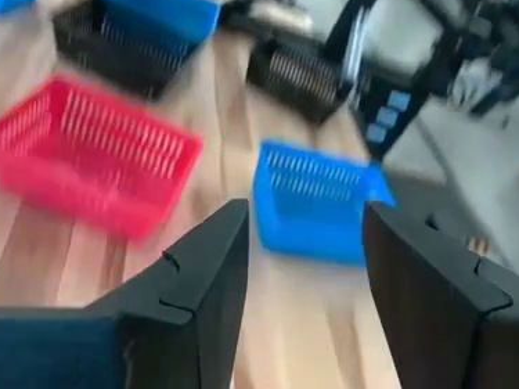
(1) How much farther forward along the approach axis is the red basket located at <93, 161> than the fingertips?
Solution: It's 304 mm.
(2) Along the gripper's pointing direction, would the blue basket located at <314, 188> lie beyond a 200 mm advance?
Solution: yes
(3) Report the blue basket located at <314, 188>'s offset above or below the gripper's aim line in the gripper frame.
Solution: It's 176 mm down.
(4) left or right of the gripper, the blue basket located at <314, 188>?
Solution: Should be right.
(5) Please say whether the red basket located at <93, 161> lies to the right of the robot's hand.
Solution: no
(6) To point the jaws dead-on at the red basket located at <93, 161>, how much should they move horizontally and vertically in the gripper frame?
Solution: Move the gripper 185 mm left and 108 mm down.
